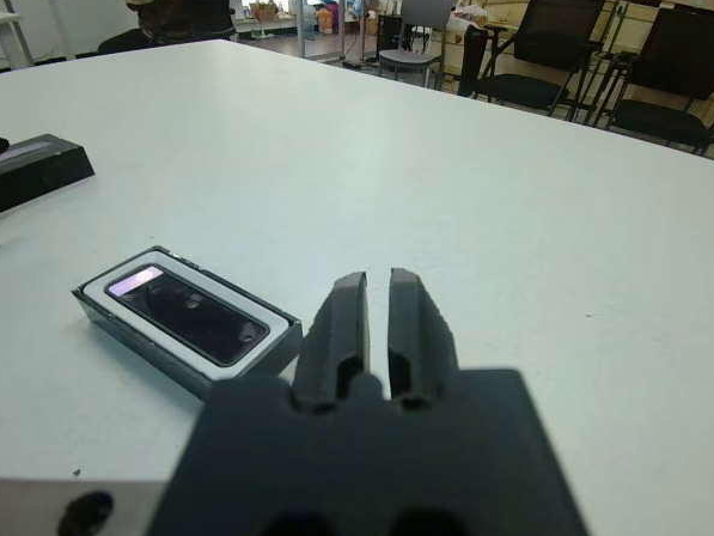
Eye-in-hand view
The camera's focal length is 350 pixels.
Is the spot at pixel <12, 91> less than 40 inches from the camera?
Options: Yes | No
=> Yes
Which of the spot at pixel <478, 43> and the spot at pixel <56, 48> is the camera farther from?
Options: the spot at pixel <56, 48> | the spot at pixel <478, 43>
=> the spot at pixel <56, 48>
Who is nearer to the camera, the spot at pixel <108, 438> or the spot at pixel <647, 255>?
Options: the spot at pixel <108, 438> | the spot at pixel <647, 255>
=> the spot at pixel <108, 438>
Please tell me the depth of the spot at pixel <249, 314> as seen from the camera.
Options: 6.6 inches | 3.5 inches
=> 6.6 inches
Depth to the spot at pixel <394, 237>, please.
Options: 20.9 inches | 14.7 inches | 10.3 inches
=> 10.3 inches
